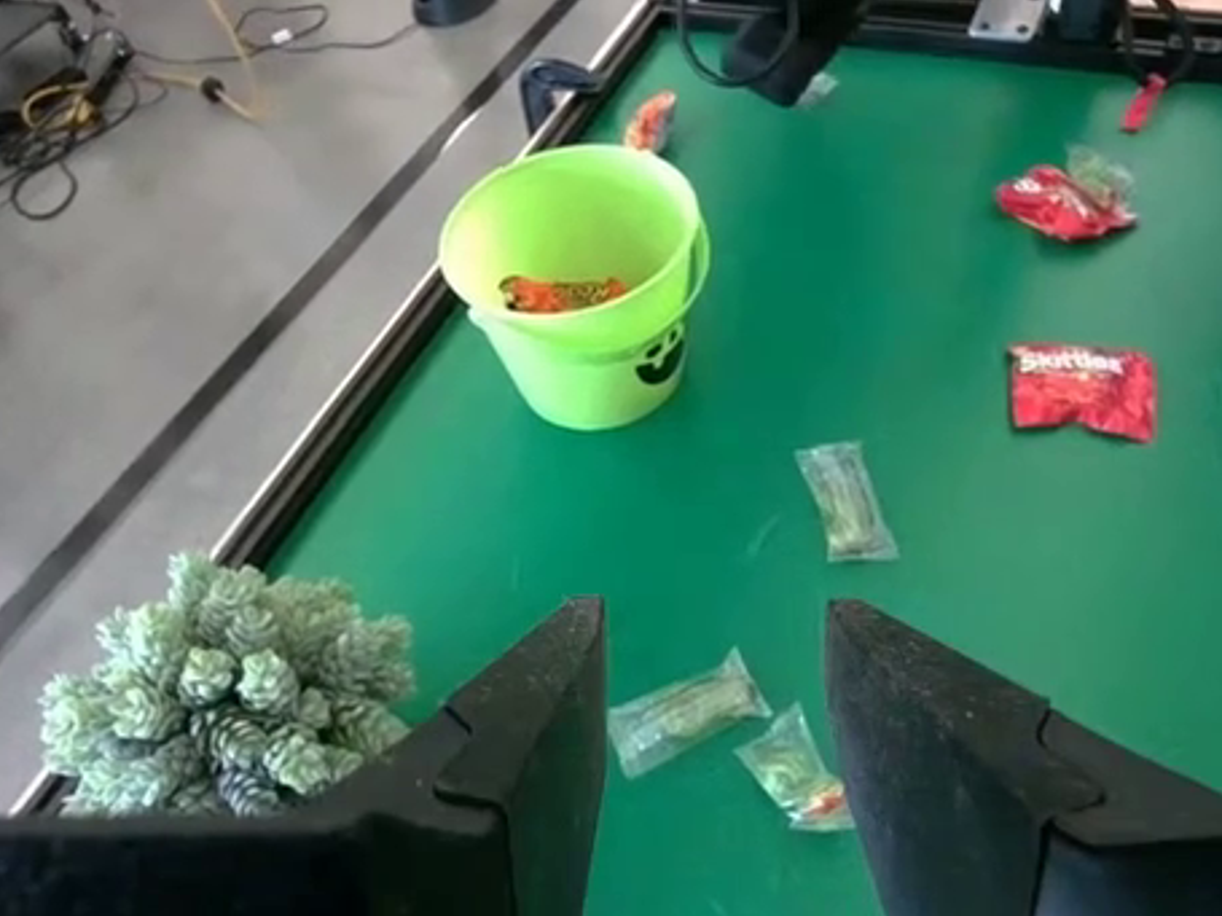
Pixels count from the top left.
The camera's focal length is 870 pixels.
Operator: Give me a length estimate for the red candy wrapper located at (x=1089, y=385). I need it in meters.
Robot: 0.080
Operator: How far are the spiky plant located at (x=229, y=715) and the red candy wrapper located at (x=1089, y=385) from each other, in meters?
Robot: 0.478
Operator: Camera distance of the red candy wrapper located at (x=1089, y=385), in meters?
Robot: 0.507
